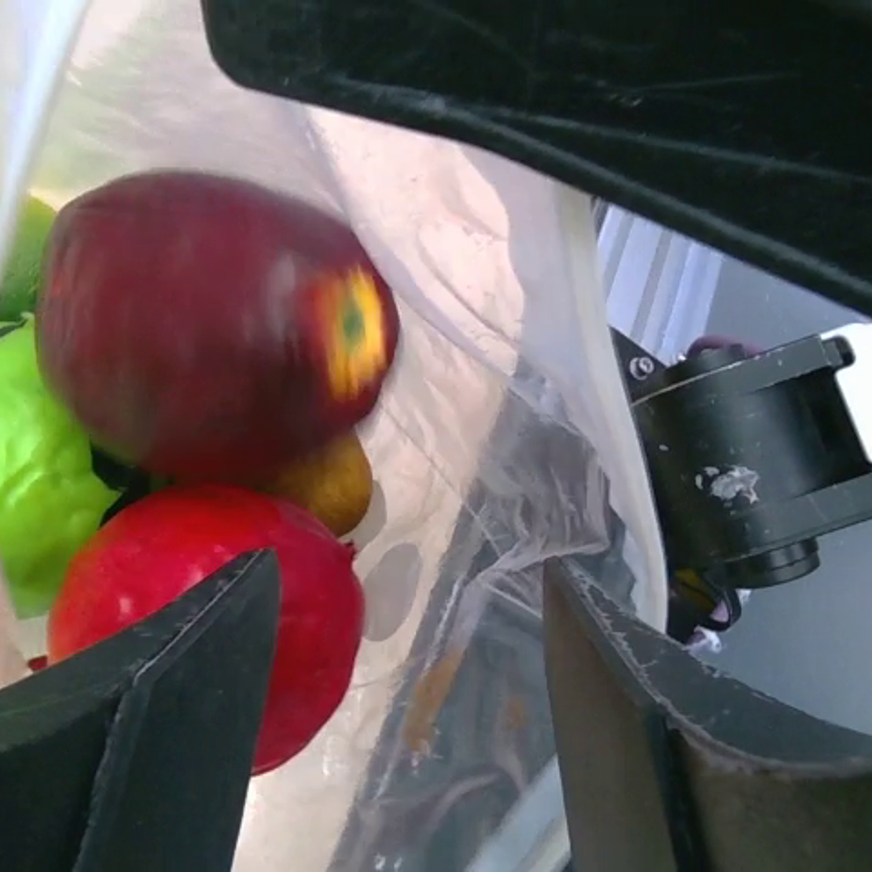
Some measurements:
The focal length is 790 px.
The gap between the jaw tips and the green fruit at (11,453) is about 10 centimeters.
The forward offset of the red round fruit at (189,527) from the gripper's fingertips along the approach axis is 2 centimeters.
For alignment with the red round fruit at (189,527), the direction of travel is left.
